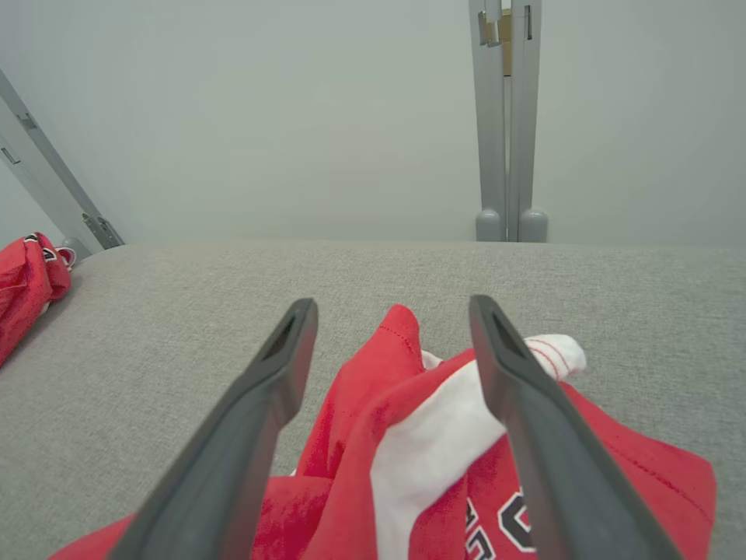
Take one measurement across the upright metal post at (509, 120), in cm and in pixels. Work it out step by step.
True span ≈ 7.7 cm
Edges: (476, 121), (536, 120)
Apparent span = √((536 - 476)² + (121 - 120)²) = 60 px
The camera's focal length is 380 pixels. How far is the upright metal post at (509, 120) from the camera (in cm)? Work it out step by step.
Depth = focal length · true span / apparent span = 380 · 7.7 / 60 = 48.8 cm
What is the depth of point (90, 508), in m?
0.199
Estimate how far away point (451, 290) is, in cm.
27.7
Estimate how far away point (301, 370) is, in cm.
9.1
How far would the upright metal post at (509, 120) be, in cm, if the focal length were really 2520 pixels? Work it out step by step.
Depth = focal length · true span / apparent span = 2520 · 7.7 / 60 = 323.4 cm
